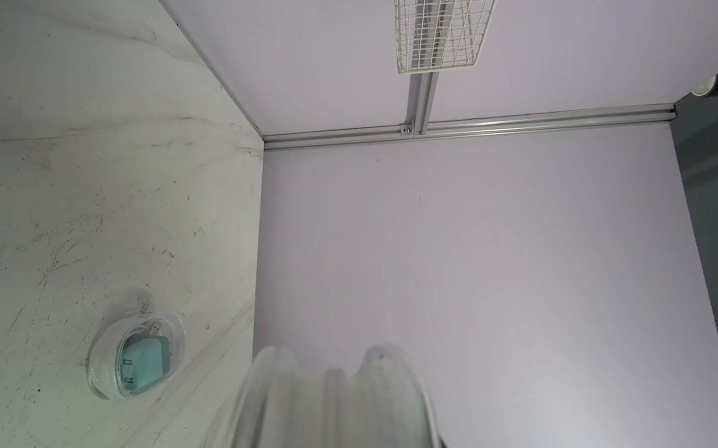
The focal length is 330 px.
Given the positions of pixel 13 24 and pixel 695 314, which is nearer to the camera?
pixel 13 24

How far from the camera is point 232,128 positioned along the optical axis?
2.120ft

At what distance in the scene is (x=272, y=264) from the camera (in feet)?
2.677

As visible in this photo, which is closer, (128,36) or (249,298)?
(128,36)

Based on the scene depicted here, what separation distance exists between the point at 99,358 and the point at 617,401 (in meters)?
0.881

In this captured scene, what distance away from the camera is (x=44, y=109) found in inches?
10.98

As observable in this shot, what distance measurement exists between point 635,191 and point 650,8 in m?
0.378

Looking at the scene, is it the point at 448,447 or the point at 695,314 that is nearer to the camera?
the point at 448,447

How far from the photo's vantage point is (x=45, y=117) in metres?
0.280

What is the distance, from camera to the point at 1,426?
239mm

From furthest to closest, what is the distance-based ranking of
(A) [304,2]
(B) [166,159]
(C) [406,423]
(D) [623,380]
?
1. (D) [623,380]
2. (A) [304,2]
3. (B) [166,159]
4. (C) [406,423]

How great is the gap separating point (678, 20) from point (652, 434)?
697 millimetres

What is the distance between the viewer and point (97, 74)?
1.102ft

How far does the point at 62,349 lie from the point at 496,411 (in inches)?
29.23

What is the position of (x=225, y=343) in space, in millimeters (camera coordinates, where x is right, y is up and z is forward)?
(-241, -202, 589)

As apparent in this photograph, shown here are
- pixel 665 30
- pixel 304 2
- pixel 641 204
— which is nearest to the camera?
pixel 304 2

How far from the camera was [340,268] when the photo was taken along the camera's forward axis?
798 millimetres

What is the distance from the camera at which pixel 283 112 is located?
76.5 cm

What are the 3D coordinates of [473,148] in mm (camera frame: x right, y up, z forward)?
(274, 171, 822)

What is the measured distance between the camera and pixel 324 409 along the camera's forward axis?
0.068 m

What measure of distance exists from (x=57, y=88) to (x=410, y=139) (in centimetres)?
68.1

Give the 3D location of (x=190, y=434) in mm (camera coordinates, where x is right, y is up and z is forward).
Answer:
(-249, -291, 479)

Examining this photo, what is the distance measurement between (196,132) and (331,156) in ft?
1.266
